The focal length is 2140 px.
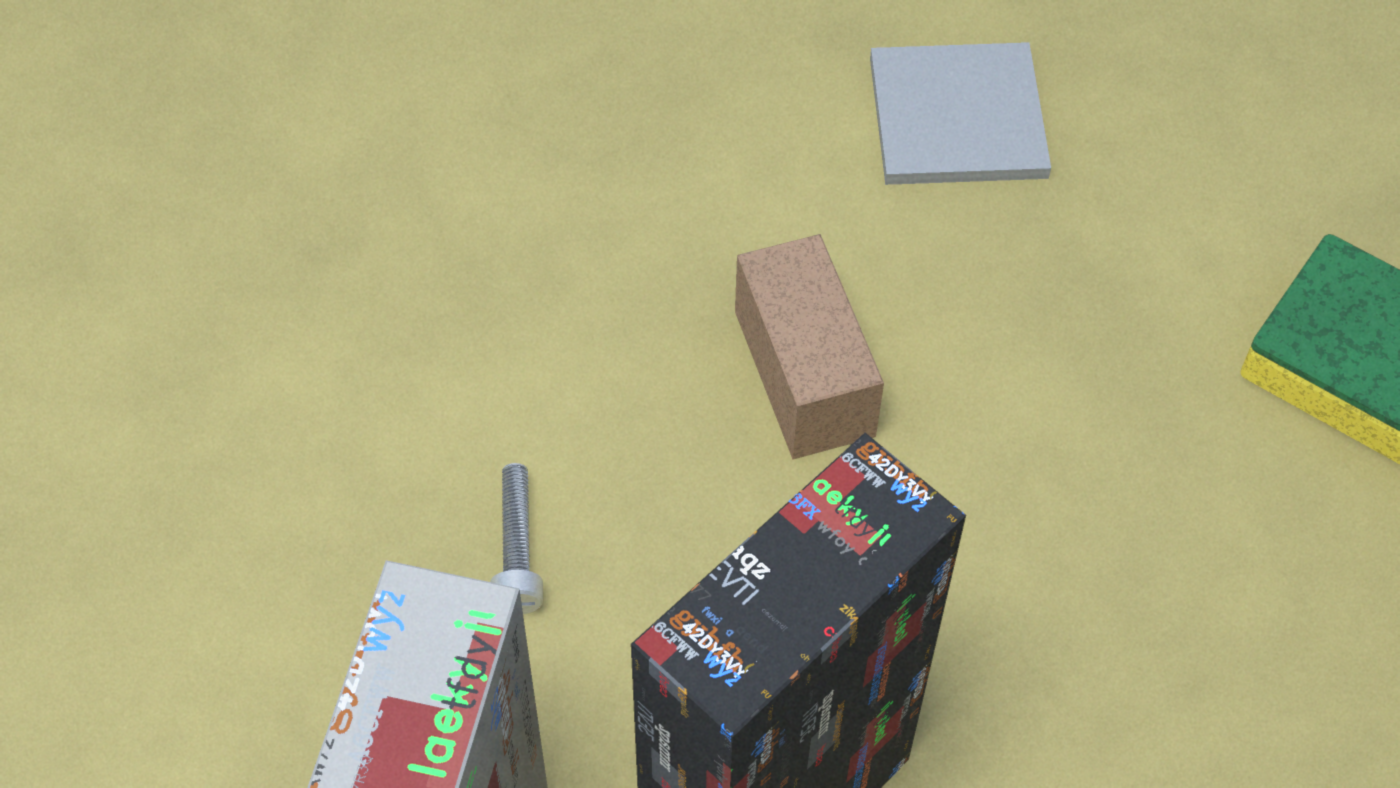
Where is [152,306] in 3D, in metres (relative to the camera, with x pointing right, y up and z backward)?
(-0.217, 0.035, -0.849)

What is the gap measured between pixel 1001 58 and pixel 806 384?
20.8cm

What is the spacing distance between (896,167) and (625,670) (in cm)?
24.7

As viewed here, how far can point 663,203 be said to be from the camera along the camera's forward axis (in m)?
0.878

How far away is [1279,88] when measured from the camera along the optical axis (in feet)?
2.994

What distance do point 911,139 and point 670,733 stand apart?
362mm

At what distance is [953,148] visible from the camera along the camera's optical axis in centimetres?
88.5

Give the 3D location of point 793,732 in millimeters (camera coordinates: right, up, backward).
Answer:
(26, -96, -606)

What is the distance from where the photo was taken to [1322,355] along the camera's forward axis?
81.0 cm

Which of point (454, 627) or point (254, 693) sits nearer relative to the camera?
point (454, 627)

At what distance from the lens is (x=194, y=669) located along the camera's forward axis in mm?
766

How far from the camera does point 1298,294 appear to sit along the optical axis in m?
0.825

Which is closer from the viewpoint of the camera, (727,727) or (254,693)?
(727,727)

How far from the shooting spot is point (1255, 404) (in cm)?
82.8

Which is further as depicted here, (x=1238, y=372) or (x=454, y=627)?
(x=1238, y=372)

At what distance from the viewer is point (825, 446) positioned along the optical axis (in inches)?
31.97

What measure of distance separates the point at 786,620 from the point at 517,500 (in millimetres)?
229

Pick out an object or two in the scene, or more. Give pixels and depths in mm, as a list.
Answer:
- tile [959, 113]: 895 mm
- bolt [518, 539]: 779 mm
